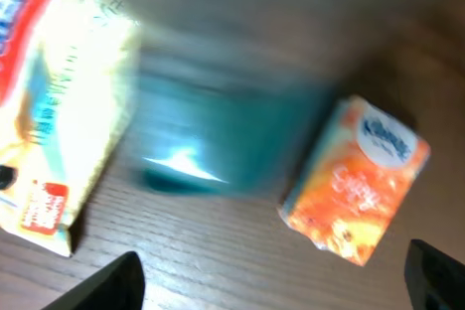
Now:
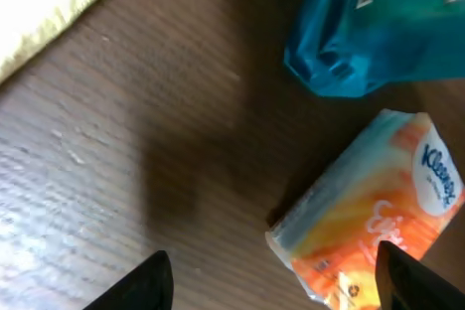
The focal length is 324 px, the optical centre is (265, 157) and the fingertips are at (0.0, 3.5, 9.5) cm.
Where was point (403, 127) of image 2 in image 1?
[346, 112]
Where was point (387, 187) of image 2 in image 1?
[341, 156]
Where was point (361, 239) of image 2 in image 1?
[333, 198]
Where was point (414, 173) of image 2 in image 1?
[359, 142]
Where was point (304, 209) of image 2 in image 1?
[296, 187]
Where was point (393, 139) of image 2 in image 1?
[342, 121]
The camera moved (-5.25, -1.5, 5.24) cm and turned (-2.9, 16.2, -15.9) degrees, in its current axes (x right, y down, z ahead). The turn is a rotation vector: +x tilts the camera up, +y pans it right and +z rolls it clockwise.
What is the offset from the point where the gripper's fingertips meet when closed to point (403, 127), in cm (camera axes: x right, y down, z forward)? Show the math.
Match in image 1: (346, 112)
Lens distortion: small
With the camera's turn undone = (346, 112) rotated by (2.9, -16.2, 15.9) degrees = (265, 108)
Shift in x = 265 − 403 = -138 px
Pixels from centre = 265 − 265 = 0 px
Depth = (focal length × move right − pixels from centre × move ahead) ÷ shift = (324 × (-5.25) − 0 × 5.24) ÷ (-138) = (-1701 − 0) ÷ (-138) = -1701 ÷ (-138) = 12.3 cm
Right of the camera = (x − centre x) × depth ÷ focal length = (403 − 265) × 12.3 ÷ 324 = 5.2 cm
Down from the camera = (y − centre y) × depth ÷ focal length = (127 − 157) × 12.3 ÷ 324 = -1.1 cm
From the fingertips = (right, down, depth) − fingertips = (5.2, -1.1, 12.3) − (0.0, 3.5, 9.5) = (5.2, -4.6, 2.8) cm
Between the fingers? no
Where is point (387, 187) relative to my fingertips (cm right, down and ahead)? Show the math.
Match in image 1: (341, 156)
Lens distortion: small
With the camera's turn undone = (341, 156) rotated by (2.9, -16.2, 15.9) degrees = (249, 148)
Shift in x = 249 − 387 = -138 px
Pixels from centre = 249 − 265 = -16 px
Depth = (focal length × move right − pixels from centre × move ahead) ÷ shift = (324 × (-5.25) − (-16) × 5.24) ÷ (-138) = (-1701 − (-83.84)) ÷ (-138) = -1617.16 ÷ (-138) = 11.7 cm
Right of the camera = (x − centre x) × depth ÷ focal length = (387 − 265) × 11.7 ÷ 324 = 4.4 cm
Down from the camera = (y − centre y) × depth ÷ focal length = (187 − 157) × 11.7 ÷ 324 = 1.1 cm
From the fingertips = (right, down, depth) − fingertips = (4.4, 1.1, 11.7) − (0.0, 3.5, 9.5) = (4.4, -2.4, 2.2) cm
Between the fingers? no
